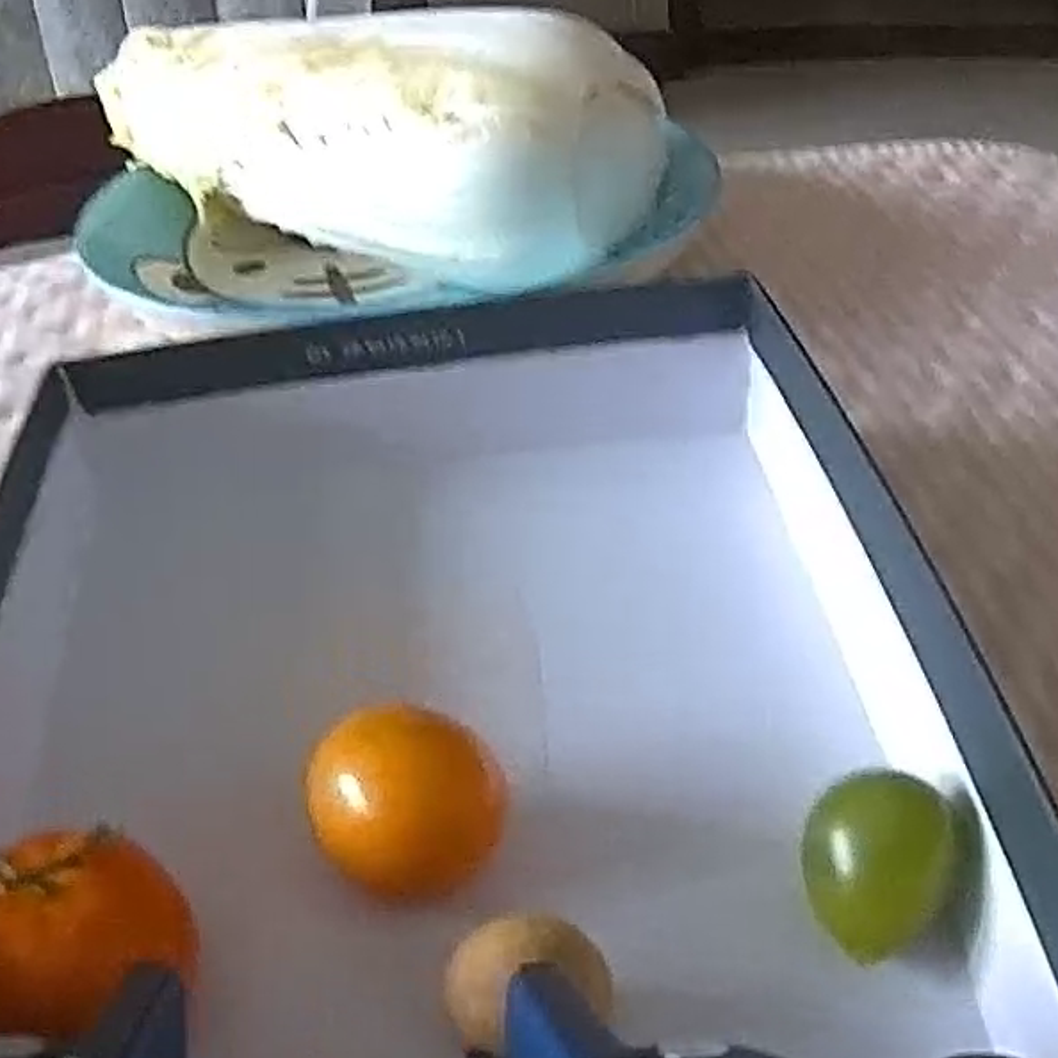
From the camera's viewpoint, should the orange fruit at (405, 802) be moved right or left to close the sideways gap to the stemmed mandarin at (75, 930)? left
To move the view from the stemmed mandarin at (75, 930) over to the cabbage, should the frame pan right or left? right
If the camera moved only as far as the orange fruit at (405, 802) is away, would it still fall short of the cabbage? yes
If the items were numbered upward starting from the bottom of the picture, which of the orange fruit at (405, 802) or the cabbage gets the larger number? the cabbage
